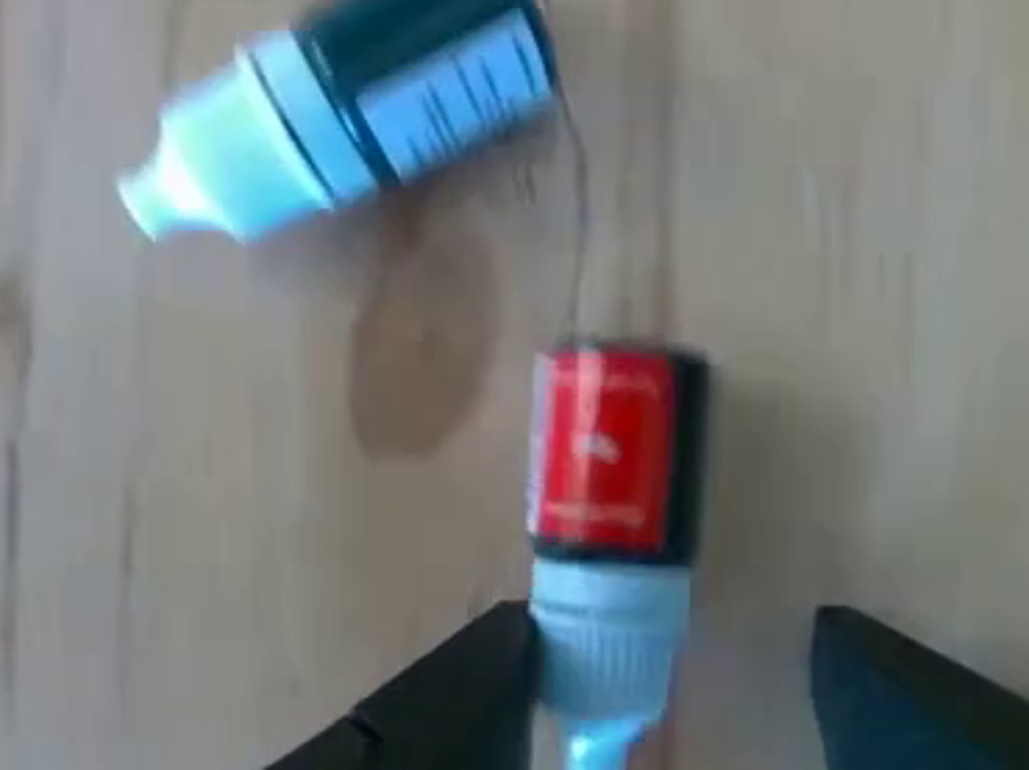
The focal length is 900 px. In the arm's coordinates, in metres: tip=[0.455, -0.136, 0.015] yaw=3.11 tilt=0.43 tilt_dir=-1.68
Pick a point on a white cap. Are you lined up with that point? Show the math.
White cap: pixel (240, 151)
Spot straight below the gripper: (690, 650)
Gap right in the picture: about -0.048 m
Gap up in the picture: about 0.052 m
Picture right, in the arm's axes = (cos(yaw), sin(yaw)) = (cos(3.11), sin(3.11)) = (-1.000, 0.032)
Picture up, in the arm's axes = (-sin(yaw), cos(yaw)) = (-0.032, -1.000)
Move = gap right * picture right + gap up * picture up = -0.048 * (-1.000, 0.032) + 0.052 * (-0.032, -1.000) = (0.046, -0.054) m
Target = tip + move = (0.455, -0.136) + (0.046, -0.054) = (0.501, -0.190) m
Distance to move = sqrt(0.046^2 + (-0.054)^2) = 0.071 m
Lined up (within 0.02 m)? 0.071 >= 0.02, so no
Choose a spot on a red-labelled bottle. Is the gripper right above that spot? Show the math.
Red-labelled bottle: pixel (607, 471)
Spot straight below the gripper: (690, 650)
Gap right in the picture: about -0.011 m
Gap up in the picture: about 0.019 m
Picture right, in the arm's axes = (cos(yaw), sin(yaw)) = (cos(3.11), sin(3.11)) = (-1.000, 0.032)
Picture up, in the arm's axes = (-sin(yaw), cos(yaw)) = (-0.032, -1.000)
Move = gap right * picture right + gap up * picture up = -0.011 * (-1.000, 0.032) + 0.019 * (-0.032, -1.000) = (0.010, -0.019) m
Target = tip + move = (0.455, -0.136) + (0.010, -0.019) = (0.465, -0.155) m
Distance to move = sqrt(0.010^2 + (-0.019)^2) = 0.021 m
Lined up (within 0.02 m)? 0.021 >= 0.02, so no
